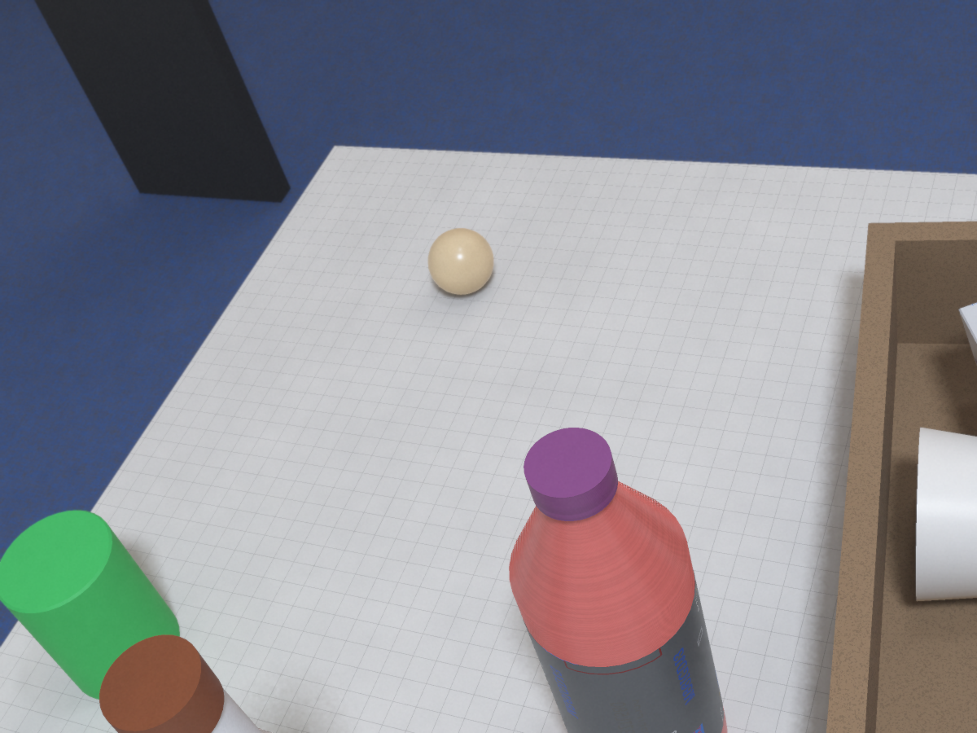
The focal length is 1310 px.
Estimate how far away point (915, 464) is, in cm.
62.8
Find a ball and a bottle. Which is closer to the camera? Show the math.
Ball: at (461, 261), depth ≈ 76.5 cm
Bottle: at (611, 597), depth ≈ 44.9 cm
Depths: 44.9 < 76.5
Closer to the camera: bottle
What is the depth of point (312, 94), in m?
2.314
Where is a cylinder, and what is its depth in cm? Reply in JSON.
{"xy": [81, 594], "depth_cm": 59.4}
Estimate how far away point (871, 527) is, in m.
0.525
